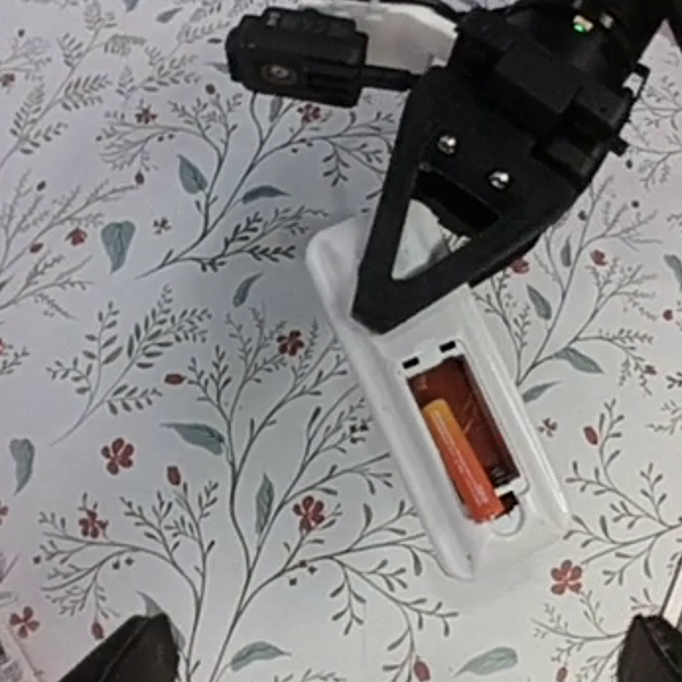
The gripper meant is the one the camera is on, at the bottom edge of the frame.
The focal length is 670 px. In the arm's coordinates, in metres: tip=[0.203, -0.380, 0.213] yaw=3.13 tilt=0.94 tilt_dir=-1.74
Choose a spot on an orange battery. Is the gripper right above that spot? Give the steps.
Orange battery: at (460, 460)
Spot straight below the gripper: (299, 648)
Error right in the image ~ 0.041 m
Error up in the image ~ 0.061 m
Image right, in the arm's axes = (cos(yaw), sin(yaw)) = (cos(3.13), sin(3.13)) = (-1.000, 0.012)
Image up, in the arm's axes = (-sin(yaw), cos(yaw)) = (-0.012, -1.000)
Move = error right * image right + error up * image up = 0.041 * (-1.000, 0.012) + 0.061 * (-0.012, -1.000) = (-0.042, -0.061) m
New position = tip + move = (0.203, -0.380) + (-0.042, -0.061) = (0.161, -0.441) m
Length of the move = sqrt((-0.042)**2 + (-0.061)**2) = 0.074 m
Lined up (within 0.02 m)? 0.074 >= 0.02, so no
